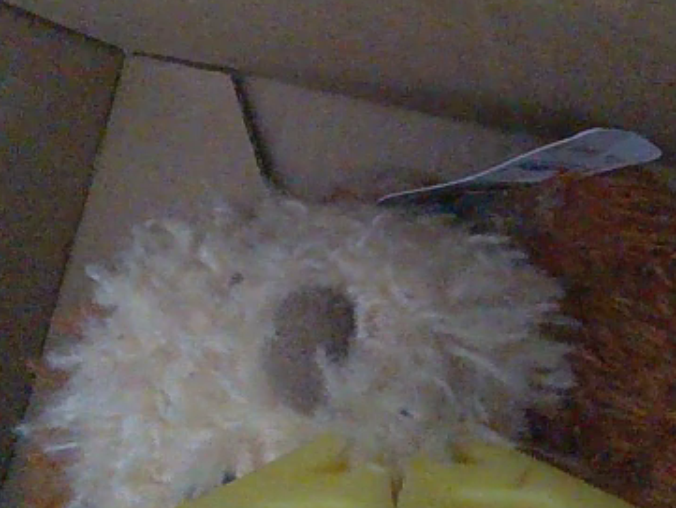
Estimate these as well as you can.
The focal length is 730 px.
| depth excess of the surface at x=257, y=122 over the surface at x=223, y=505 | 107 millimetres. |
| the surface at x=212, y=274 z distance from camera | 101 millimetres. |
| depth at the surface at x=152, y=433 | 96 millimetres. |
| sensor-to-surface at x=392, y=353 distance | 88 millimetres. |
